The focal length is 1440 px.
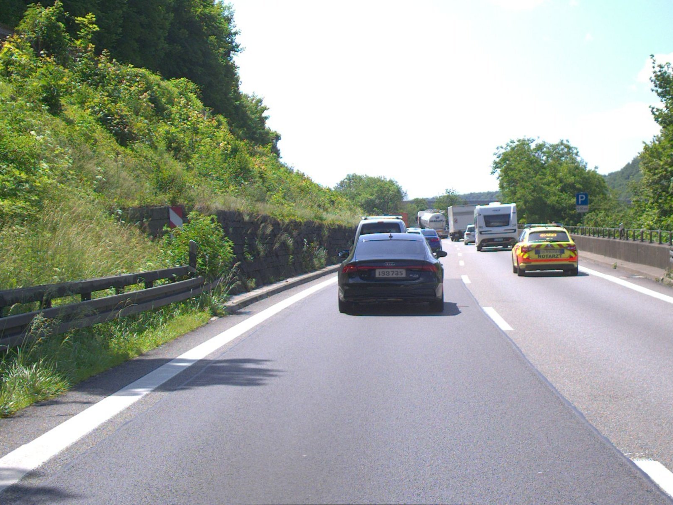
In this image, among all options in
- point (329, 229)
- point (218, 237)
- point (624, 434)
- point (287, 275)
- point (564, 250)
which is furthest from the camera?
point (329, 229)

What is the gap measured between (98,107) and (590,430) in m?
28.4

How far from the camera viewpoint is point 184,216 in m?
27.7

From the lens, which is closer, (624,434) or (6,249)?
(624,434)

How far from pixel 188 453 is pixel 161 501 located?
5.52ft

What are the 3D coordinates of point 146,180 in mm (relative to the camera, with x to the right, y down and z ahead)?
(-4086, -1540, 31010)

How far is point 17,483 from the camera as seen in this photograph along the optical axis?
28.5 feet

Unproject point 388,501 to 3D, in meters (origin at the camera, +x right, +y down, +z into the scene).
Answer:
(0.29, 1.38, 8.01)

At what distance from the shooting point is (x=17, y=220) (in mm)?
21721

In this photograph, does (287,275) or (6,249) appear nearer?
(6,249)

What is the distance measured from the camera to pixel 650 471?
9136 mm

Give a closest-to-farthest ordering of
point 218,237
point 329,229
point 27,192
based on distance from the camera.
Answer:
point 27,192 < point 218,237 < point 329,229

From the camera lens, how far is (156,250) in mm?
25638

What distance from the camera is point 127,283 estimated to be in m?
19.7

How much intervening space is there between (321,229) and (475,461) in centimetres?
4251

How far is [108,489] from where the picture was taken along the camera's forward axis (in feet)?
27.8

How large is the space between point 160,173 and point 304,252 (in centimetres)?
966

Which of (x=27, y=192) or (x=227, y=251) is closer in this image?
(x=27, y=192)

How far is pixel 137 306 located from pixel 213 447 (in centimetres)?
947

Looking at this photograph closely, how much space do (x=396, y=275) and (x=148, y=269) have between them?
421 cm

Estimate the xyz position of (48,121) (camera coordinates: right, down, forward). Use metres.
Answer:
(-5.37, -2.43, 26.92)

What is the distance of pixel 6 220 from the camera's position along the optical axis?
21586 millimetres

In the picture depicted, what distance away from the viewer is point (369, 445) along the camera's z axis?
10.1 meters
